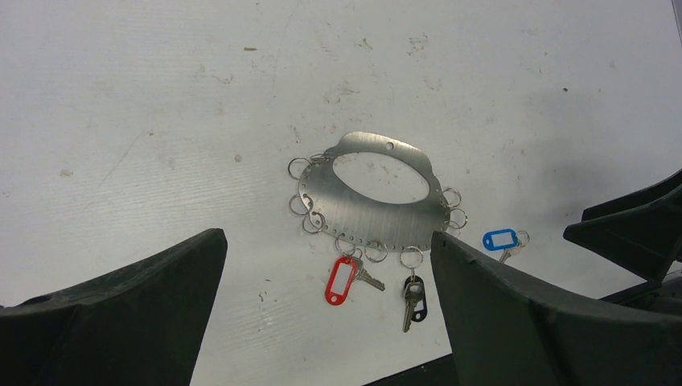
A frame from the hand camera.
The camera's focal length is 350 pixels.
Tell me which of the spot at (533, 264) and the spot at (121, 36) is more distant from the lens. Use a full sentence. Between the spot at (121, 36) and the spot at (533, 264), the one that lies farther from the camera is the spot at (533, 264).
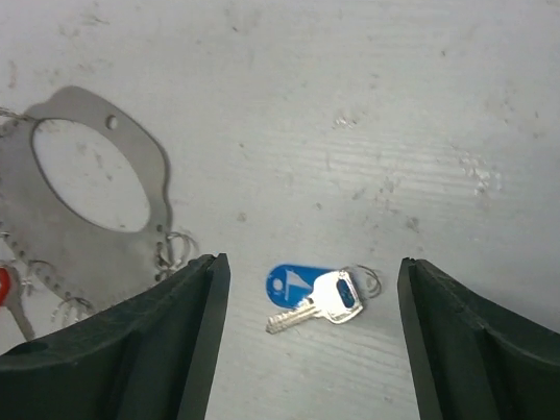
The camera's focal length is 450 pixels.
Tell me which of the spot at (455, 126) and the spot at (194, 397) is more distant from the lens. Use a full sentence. Between the spot at (194, 397) and the spot at (455, 126), the one that lies farther from the camera is the spot at (455, 126).
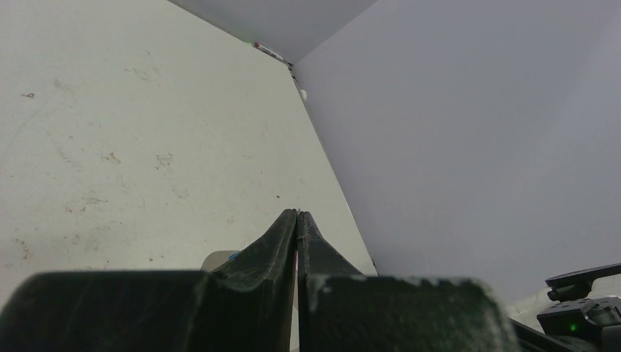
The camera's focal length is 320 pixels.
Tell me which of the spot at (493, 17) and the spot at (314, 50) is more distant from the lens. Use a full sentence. Between the spot at (314, 50) and the spot at (493, 17), the one that lies farther from the camera is the spot at (314, 50).
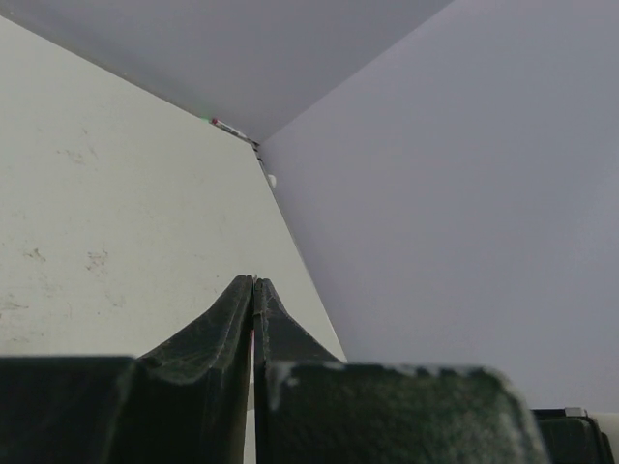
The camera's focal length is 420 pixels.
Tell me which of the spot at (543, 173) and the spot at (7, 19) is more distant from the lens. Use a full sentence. Between the spot at (7, 19) and the spot at (543, 173), the one that lies farther from the camera is the spot at (543, 173).
